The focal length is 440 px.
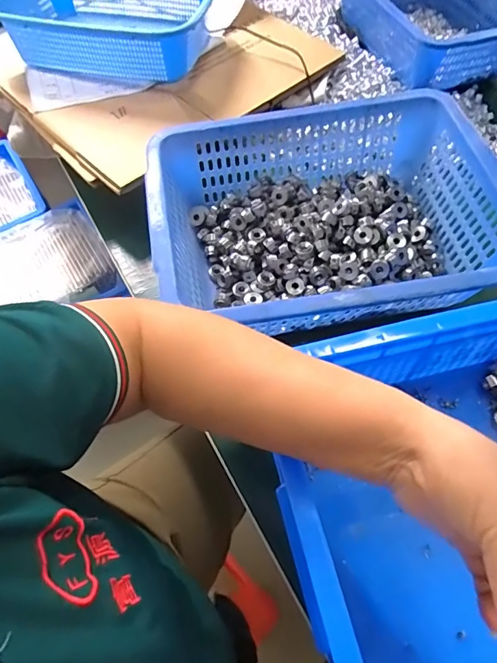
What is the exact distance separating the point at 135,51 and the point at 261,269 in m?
0.333

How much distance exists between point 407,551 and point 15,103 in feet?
2.373

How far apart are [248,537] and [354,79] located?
0.965 m

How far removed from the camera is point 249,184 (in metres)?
0.559

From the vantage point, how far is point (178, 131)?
50.3cm

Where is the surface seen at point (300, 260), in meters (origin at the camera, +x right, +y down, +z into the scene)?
(0.058, -0.079, 0.491)

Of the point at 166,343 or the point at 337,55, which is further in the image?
the point at 337,55

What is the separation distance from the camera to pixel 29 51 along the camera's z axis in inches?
23.53

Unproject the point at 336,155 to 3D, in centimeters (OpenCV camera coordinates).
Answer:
(10.9, -21.6, 54.5)

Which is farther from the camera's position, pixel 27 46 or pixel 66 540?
pixel 27 46

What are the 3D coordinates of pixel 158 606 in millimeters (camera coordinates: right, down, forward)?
(-53, 161, 254)

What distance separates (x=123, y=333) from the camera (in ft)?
1.004

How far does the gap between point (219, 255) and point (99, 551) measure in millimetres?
362

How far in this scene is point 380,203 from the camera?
1.720 ft

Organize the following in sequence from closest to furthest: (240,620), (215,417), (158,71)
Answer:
(215,417), (158,71), (240,620)

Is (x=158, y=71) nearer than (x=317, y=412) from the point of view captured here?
No

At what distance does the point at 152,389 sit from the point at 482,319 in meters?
0.281

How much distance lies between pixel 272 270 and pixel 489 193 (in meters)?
0.237

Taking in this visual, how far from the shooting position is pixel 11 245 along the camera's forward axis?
1003mm

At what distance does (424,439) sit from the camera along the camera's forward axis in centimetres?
23.8

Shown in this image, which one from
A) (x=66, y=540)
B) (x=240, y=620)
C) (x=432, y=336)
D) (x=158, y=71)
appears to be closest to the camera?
(x=66, y=540)

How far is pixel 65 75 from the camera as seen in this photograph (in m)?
0.625

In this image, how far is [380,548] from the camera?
14.90 inches
